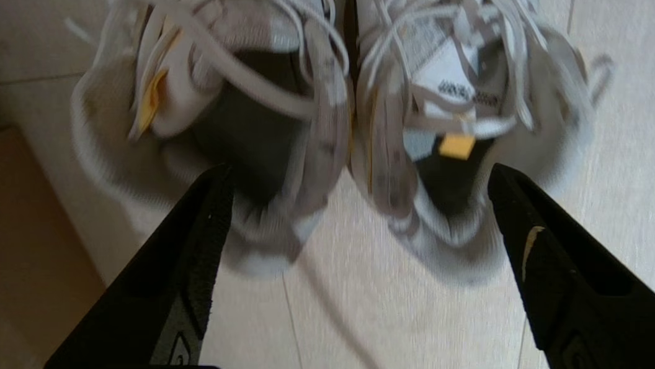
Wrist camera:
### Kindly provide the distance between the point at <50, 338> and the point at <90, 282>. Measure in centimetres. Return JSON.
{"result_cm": 5.3}

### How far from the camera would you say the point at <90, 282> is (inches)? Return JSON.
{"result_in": 12.4}

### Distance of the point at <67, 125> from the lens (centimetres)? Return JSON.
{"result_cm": 26.3}

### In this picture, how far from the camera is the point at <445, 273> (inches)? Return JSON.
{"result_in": 6.9}

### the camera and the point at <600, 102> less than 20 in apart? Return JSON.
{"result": true}

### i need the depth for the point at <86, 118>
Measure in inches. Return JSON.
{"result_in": 5.4}

